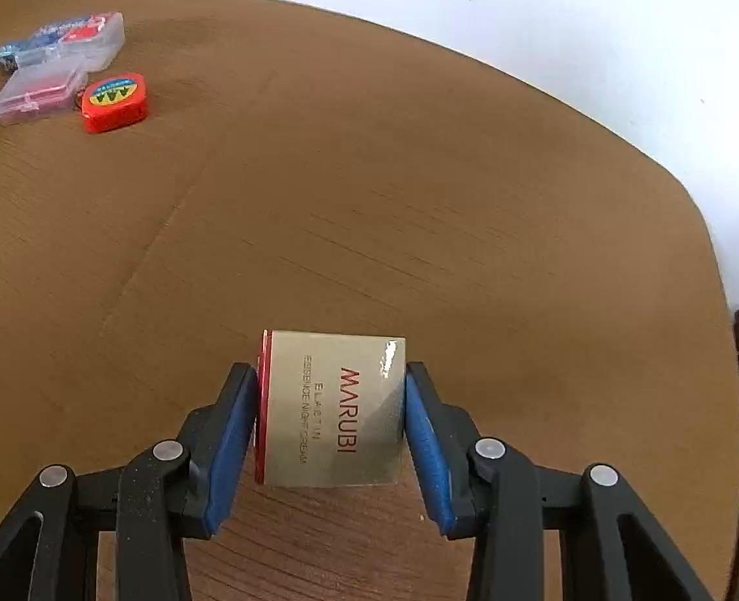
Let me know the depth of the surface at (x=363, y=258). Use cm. 16
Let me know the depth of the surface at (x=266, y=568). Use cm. 10
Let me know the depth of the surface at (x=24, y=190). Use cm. 14
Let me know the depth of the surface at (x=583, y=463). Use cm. 14
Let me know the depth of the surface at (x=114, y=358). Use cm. 12
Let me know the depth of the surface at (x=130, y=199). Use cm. 15
